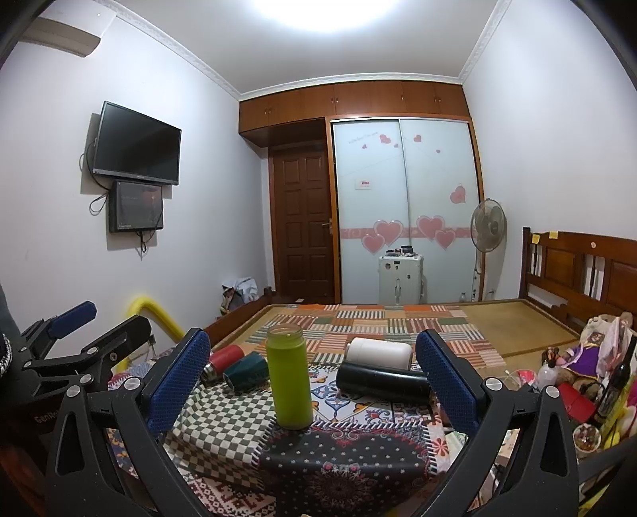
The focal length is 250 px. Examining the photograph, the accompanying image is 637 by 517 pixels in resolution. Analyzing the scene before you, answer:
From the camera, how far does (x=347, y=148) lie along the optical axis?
226.1 centimetres

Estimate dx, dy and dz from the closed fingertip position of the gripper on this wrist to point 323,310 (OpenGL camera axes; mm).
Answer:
(74, -263, -1440)

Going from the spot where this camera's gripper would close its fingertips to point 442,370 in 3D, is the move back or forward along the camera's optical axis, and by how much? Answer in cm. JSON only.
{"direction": "back", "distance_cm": 4.7}

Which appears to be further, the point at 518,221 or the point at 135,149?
the point at 518,221

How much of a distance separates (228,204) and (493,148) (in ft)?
8.58

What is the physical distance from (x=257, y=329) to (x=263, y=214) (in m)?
2.19

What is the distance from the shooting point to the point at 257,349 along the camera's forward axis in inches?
41.57

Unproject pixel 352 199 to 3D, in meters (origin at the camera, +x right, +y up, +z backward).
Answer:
(0.401, 0.631, -2.333)

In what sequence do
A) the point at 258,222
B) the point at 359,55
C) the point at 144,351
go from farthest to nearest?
the point at 258,222 > the point at 359,55 > the point at 144,351

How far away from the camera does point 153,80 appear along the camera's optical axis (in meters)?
1.10

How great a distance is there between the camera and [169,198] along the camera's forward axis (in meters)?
1.52

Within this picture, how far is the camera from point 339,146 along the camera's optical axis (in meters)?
2.28

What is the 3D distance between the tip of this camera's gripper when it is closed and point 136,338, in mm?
107

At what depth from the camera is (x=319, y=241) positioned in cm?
307.4

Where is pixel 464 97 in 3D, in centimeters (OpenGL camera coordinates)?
(164.8, 179.3, -180.8)

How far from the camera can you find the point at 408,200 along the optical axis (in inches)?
86.24

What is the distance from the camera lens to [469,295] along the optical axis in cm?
212.8

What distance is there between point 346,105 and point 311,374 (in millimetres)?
2507

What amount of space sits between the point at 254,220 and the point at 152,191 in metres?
1.69

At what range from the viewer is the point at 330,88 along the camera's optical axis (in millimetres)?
2140

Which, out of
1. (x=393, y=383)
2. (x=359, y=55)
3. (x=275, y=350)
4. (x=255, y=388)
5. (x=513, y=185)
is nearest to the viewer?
(x=275, y=350)

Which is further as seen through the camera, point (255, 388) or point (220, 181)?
point (220, 181)

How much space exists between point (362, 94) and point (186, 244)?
2.24 meters

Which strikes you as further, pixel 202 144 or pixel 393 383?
pixel 202 144

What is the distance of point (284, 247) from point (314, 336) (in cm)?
212.8

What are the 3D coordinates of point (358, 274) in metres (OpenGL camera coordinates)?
(0.466, -0.105, -2.417)

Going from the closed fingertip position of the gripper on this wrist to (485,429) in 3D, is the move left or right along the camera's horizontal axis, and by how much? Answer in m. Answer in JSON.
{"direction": "right", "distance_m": 0.048}
